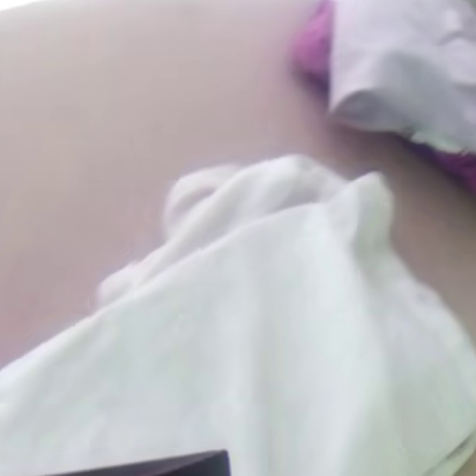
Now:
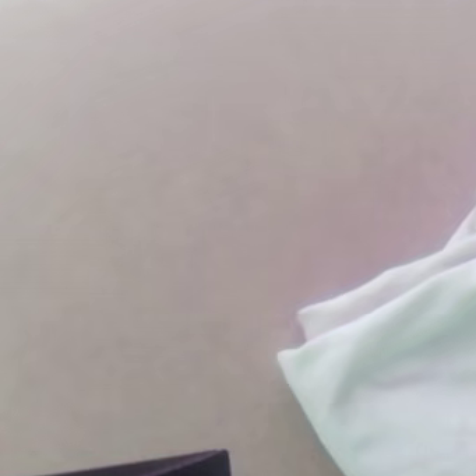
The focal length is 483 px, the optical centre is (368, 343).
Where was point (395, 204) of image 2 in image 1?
[30, 321]
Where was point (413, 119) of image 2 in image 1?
[57, 237]
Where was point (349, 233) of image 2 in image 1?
out of view
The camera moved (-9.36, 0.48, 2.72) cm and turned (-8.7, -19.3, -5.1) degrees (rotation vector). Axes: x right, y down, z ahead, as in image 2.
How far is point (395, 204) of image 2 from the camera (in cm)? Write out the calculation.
Same point in image 1: (30, 321)
Lens distortion: too large to triangulate
Estimated depth: about 18.7 cm
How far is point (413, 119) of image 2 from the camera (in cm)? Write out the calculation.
Same point in image 1: (57, 237)
Lens distortion: too large to triangulate
Estimated depth: about 19.6 cm
